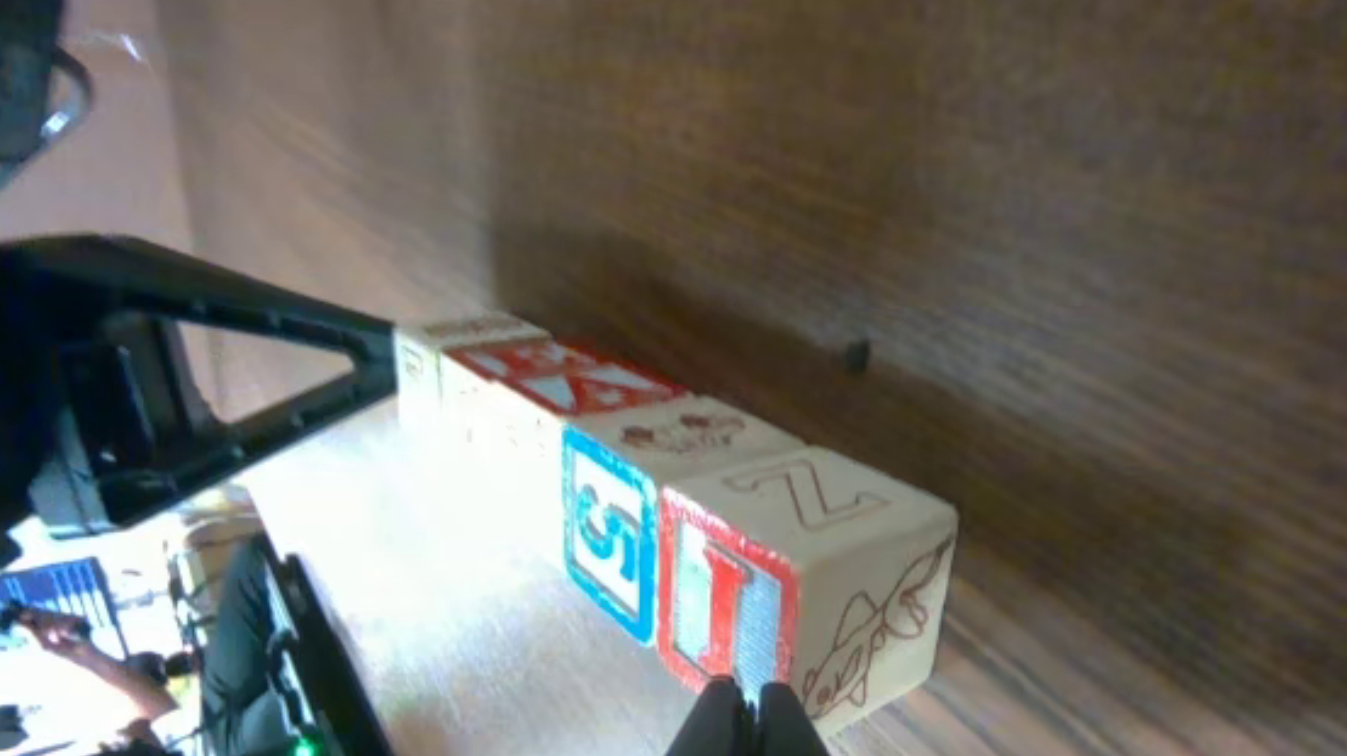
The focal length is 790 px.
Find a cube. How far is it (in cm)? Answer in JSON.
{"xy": [424, 339], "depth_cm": 18.3}
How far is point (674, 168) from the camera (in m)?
0.148
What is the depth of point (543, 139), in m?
0.186
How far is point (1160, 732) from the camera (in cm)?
9.3
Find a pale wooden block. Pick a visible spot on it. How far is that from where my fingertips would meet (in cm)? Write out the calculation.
Where the fingertips would meet: pixel (742, 720), depth ≈ 9.5 cm
Pale wooden block: pixel (808, 545), depth ≈ 9.9 cm
Ahead = object depth - fingertip depth = 9.9 - 9.5 = 0.4 cm
Right of the fingertips ≈ 0.8 cm
Down from the fingertips ≈ -2.0 cm
Straight-line distance = √(ahead² + right² + down²) = √(0.4² + 0.8² + (-2.0)²) = 2.2 cm
